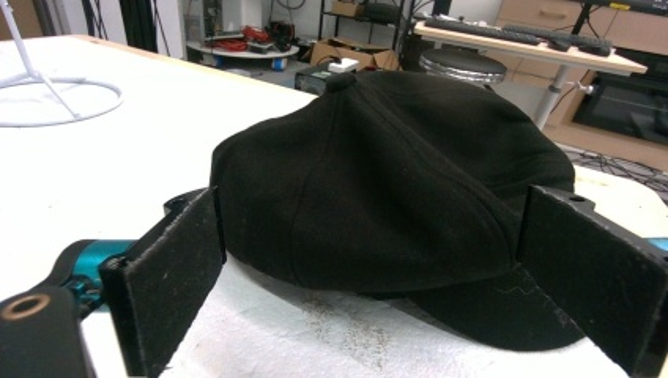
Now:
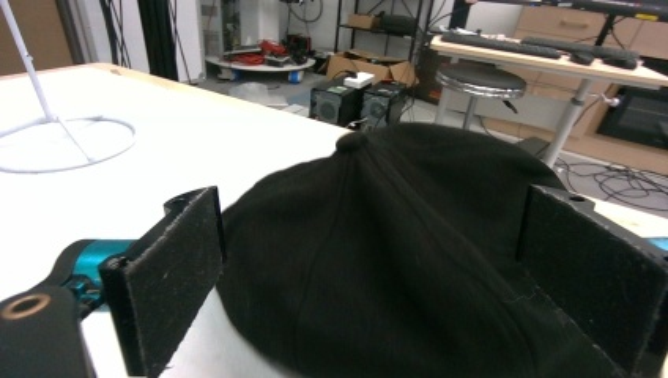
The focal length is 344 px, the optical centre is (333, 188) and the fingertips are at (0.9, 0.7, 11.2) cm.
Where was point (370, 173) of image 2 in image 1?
[359, 107]
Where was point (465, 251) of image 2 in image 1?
[449, 168]
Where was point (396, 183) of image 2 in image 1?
[383, 114]
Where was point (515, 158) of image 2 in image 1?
[495, 103]
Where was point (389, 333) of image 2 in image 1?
[380, 236]
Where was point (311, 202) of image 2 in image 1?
[302, 134]
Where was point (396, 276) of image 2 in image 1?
[385, 189]
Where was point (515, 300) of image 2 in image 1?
[495, 199]
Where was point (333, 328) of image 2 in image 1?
[327, 233]
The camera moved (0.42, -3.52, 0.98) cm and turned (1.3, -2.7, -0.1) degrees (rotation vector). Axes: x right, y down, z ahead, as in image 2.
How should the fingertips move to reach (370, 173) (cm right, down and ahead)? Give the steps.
Match in image 1: (359, 107)
Lens distortion: small
Without the rotation = (359, 107) rotated by (-1.3, 2.7, 0.1) degrees = (375, 115)
Shift in y = 115 - 173 = -58 px
Pixels from centre = 115 - 188 = -73 px
Depth = (focal length * move down - pixels from centre * move ahead) / shift = (344 * (-3.52) - (-73) * 0.98) / (-58) = (-1210.88 - (-71.54)) / (-58) = -1139.34 / (-58) = 19.6 cm
Right of the camera = (x - centre x) * depth / focal length = (370 - 333) * 19.6 / 344 = 2.1 cm
Down from the camera = (y - centre y) * depth / focal length = (173 - 188) * 19.6 / 344 = -0.9 cm
Offset = (right, down, depth) - fingertips = (2.1, -0.9, 19.6) - (0.9, 0.7, 11.2) = (1.2, -1.6, 8.4) cm
Would closing now pinch that exact spot? no
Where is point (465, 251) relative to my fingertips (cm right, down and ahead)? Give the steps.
Match in image 1: (449, 168)
Lens distortion: small
Without the rotation = (449, 168) rotated by (-1.3, 2.7, 0.1) degrees = (467, 176)
Shift in y = 176 - 251 = -75 px
Pixels from centre = 176 - 188 = -12 px
Depth = (focal length * move down - pixels from centre * move ahead) / shift = (344 * (-3.52) - (-12) * 0.98) / (-75) = (-1210.88 - (-11.76)) / (-75) = -1199.12 / (-75) = 16.0 cm
Right of the camera = (x - centre x) * depth / focal length = (465 - 333) * 16.0 / 344 = 6.1 cm
Down from the camera = (y - centre y) * depth / focal length = (251 - 188) * 16.0 / 344 = 2.9 cm
Offset = (right, down, depth) - fingertips = (6.1, 2.9, 16.0) - (0.9, 0.7, 11.2) = (5.2, 2.2, 4.8) cm
Would closing now pinch that exact spot? no
